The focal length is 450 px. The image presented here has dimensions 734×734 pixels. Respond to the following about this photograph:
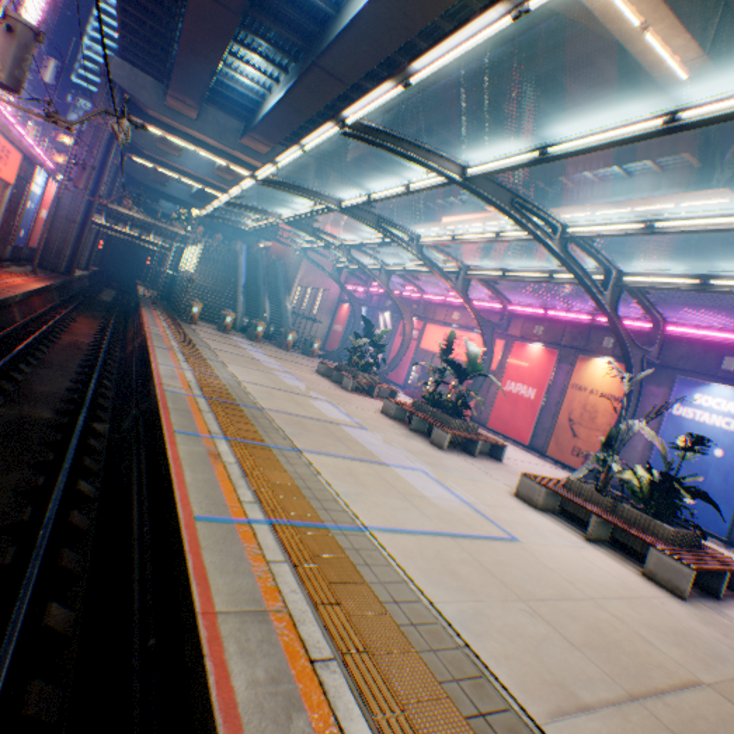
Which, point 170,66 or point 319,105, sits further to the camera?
point 170,66

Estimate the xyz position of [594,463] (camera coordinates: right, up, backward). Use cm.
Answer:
(515, -217, -1020)

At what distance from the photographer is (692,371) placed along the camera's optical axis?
14669 mm

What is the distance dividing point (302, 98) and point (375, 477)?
23.0 meters

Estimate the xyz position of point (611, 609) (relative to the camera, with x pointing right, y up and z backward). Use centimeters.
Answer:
(346, -341, -649)

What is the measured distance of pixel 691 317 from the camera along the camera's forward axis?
15085 mm

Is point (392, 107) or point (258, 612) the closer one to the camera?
point (258, 612)

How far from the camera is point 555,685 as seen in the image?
14.5 feet

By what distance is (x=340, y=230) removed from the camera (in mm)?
39121

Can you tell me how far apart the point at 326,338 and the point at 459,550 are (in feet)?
113

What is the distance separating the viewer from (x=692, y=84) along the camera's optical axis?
12.3 meters

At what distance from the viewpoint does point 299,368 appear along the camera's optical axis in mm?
22429

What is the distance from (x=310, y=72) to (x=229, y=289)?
61.0 ft

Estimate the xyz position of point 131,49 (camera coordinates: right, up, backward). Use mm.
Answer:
(-15180, 20474, -28087)

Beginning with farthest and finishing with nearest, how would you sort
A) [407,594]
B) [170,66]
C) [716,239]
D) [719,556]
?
[716,239]
[170,66]
[719,556]
[407,594]

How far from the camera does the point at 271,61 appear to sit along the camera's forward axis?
23927mm

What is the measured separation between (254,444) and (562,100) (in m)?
20.5

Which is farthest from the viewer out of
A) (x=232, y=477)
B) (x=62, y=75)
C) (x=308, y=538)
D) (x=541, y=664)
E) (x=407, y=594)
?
(x=62, y=75)

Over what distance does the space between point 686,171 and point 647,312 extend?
11.7m

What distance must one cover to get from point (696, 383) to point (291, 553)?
1483cm

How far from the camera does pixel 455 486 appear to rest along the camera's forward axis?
10239 mm

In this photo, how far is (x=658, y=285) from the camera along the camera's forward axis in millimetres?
12247

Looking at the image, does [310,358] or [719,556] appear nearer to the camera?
[719,556]
